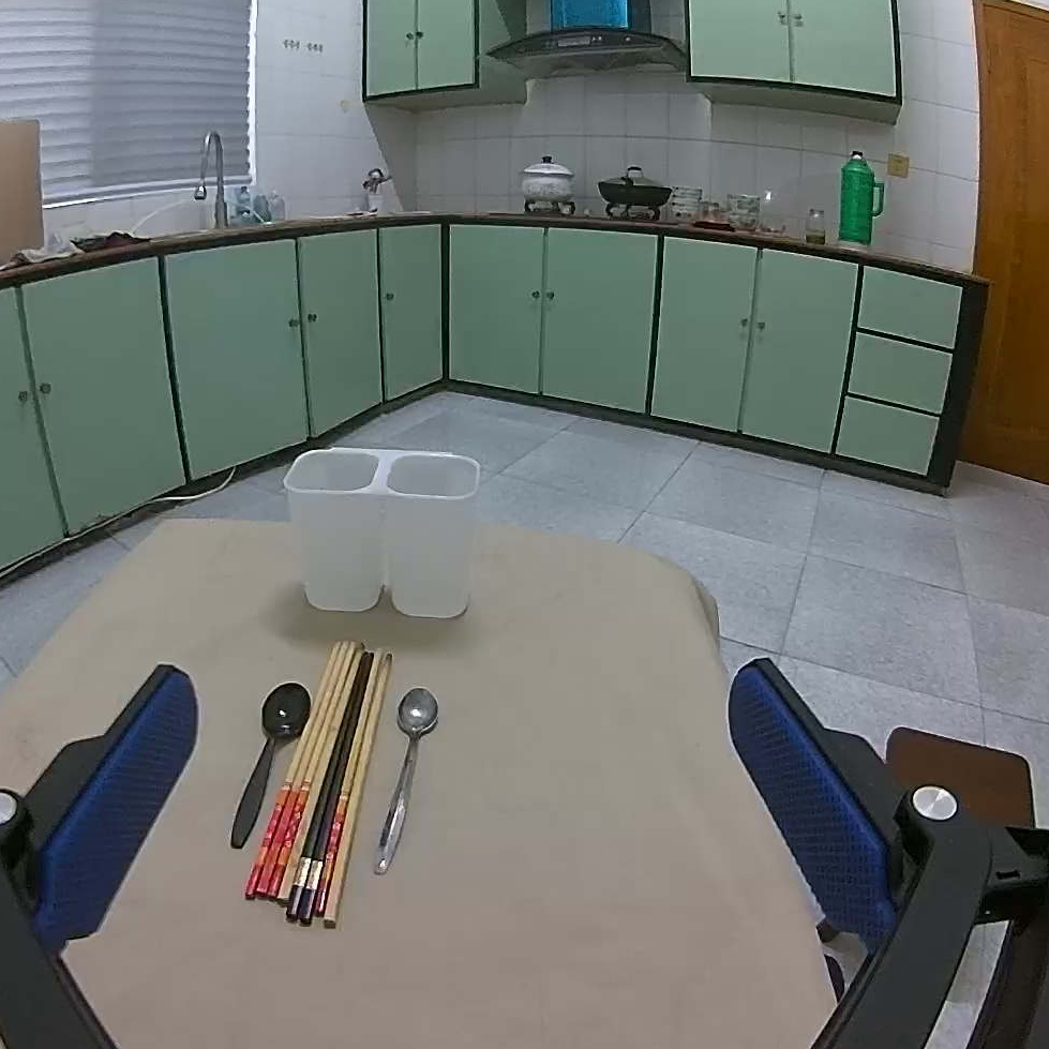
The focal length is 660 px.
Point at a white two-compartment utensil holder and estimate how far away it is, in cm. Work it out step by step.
Pixel: (377, 519)
Edges: (294, 526), (472, 537)
Apparent span = √((472 - 294)² + (537 - 526)²) = 178 px
Physical span ≈ 13.8 cm
Depth = focal length × physical span / apparent span = 660 × 13.8 / 178 = 51.2 cm
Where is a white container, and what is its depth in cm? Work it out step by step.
Pixel: (419, 587)
Edges: (424, 617), (434, 454)
Apparent span = √((434 - 424)² + (617 - 454)²) = 163 px
Physical span ≈ 13.3 cm
Depth = focal length × physical span / apparent span = 660 × 13.3 / 163 = 53.9 cm
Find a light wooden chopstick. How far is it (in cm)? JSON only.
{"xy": [384, 669], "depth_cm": 47.0}
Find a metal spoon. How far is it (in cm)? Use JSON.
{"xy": [419, 708], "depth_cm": 42.8}
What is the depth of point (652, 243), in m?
2.161
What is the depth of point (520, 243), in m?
2.447
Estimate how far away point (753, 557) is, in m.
1.557
